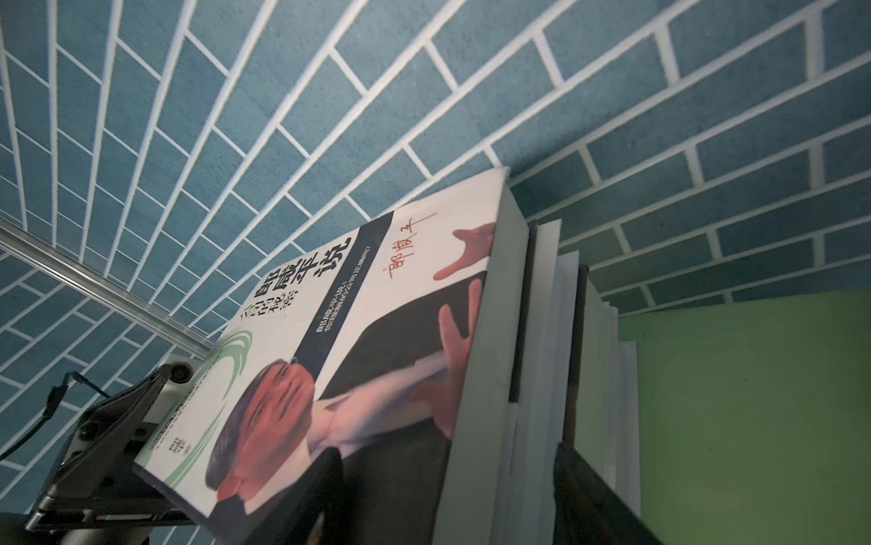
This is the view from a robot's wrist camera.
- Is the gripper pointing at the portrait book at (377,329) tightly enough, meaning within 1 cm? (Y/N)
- N
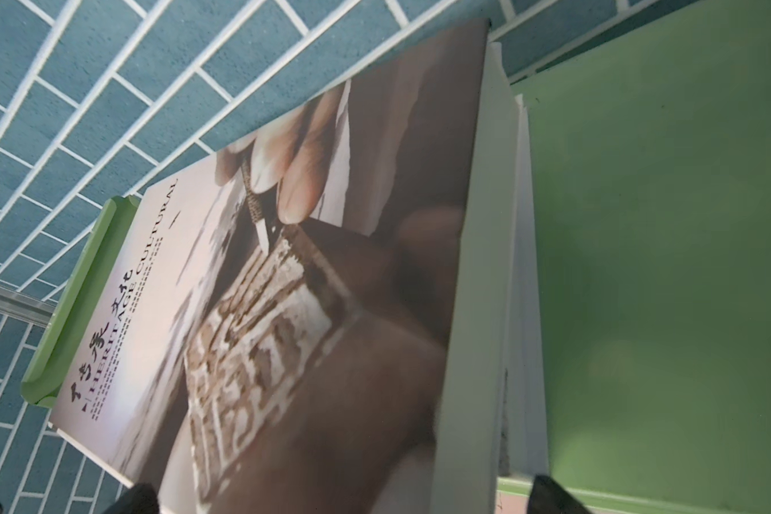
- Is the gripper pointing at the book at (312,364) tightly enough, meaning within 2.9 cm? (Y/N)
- Y
